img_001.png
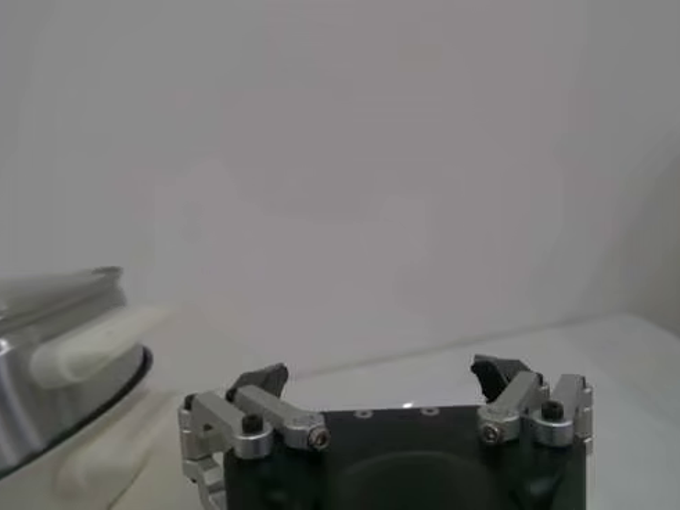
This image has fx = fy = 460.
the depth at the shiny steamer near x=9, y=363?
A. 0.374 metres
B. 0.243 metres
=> B
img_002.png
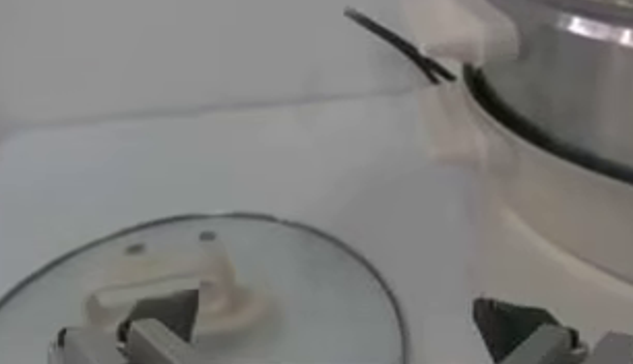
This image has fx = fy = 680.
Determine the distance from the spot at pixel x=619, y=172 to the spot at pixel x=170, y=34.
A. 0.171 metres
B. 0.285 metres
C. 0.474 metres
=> C
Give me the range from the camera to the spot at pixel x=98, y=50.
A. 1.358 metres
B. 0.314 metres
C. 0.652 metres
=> C
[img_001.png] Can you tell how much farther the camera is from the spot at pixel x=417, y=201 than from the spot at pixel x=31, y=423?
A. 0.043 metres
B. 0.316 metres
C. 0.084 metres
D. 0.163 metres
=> B
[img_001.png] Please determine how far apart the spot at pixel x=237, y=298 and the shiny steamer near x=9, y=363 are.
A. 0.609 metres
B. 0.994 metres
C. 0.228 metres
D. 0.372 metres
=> D
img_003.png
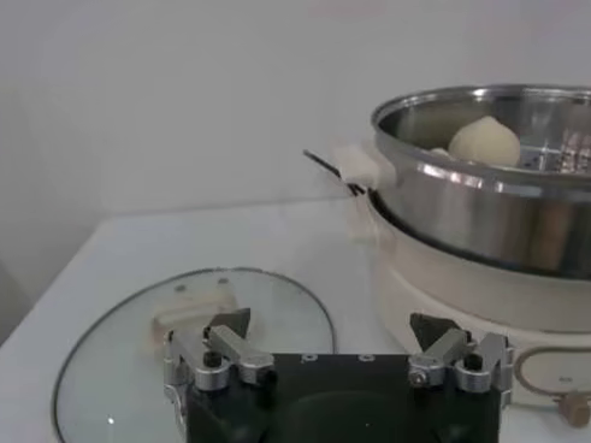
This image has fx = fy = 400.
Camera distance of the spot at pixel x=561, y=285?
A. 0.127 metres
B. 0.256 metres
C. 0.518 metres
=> B
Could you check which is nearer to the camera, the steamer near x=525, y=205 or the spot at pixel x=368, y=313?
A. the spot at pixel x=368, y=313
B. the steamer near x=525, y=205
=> B
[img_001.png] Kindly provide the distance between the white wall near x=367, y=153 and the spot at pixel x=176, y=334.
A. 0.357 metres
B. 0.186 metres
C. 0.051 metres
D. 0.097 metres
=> A
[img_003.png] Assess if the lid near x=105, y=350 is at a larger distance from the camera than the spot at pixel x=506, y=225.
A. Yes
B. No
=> A
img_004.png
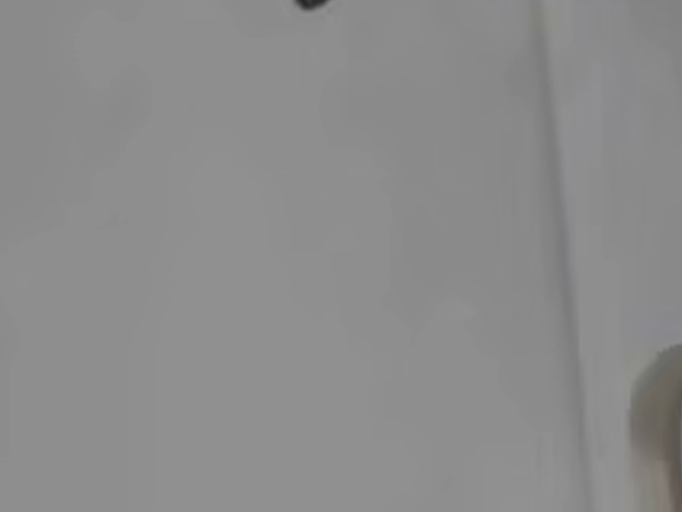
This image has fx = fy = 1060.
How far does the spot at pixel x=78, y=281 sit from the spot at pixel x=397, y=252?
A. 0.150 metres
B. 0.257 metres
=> A
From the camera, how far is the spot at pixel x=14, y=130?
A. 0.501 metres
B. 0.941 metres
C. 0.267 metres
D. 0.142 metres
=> A
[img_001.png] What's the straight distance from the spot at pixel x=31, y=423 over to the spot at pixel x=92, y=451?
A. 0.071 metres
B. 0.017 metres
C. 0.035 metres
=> C
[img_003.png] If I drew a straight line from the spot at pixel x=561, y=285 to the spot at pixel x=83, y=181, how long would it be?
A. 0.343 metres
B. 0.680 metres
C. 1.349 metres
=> B
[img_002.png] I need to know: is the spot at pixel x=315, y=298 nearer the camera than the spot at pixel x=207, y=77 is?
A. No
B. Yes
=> B
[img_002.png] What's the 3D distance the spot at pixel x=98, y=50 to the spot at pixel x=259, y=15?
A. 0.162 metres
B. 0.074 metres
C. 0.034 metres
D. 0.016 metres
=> A
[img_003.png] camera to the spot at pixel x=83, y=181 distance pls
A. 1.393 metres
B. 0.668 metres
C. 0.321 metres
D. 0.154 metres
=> B
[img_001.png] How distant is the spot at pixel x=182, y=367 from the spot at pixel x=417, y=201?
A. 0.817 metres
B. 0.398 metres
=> B
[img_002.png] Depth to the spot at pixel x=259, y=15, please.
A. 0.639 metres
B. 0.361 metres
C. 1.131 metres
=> A
